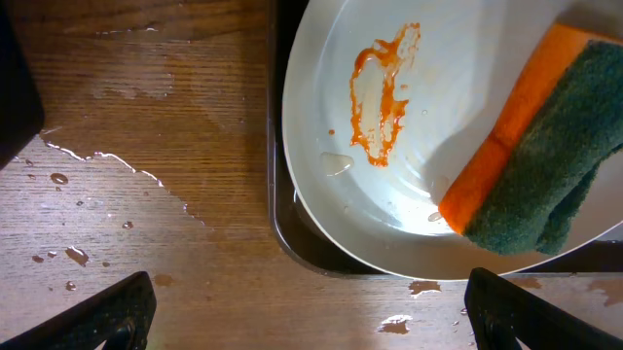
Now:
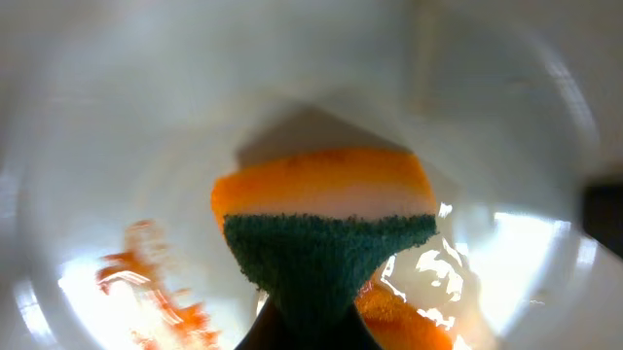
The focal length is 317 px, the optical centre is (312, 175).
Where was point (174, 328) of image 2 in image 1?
[382, 113]
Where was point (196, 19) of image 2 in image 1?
out of view
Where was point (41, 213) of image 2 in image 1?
out of view
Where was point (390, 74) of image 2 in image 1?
out of view
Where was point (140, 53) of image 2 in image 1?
out of view
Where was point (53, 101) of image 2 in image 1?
out of view
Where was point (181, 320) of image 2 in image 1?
[391, 106]
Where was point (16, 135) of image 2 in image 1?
out of view
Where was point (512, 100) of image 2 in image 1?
out of view
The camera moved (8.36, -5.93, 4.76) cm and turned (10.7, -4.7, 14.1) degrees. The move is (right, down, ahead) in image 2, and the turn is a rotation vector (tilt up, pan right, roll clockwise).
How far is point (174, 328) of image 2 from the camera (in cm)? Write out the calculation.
Match in image 1: (382, 113)
Lens distortion: small
Corrected for the turn = (382, 113) rotated by (-10.7, 4.7, -14.1) degrees = (398, 154)
Disparity in x = 398 - 174 = 224 px
Pixels from centre = 398 - 312 = 86 px
Depth = (focal length × move right - pixels from centre × move ahead) / disparity = (317 × 8.36 - 86 × 4.76) / 224 = (2650.12 - 409.36) / 224 = 2240.76 / 224 = 10.0 cm
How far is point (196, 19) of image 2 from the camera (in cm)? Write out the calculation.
Match in image 1: out of view, so can't triangulate
Estimated depth ≈ 7.2 cm
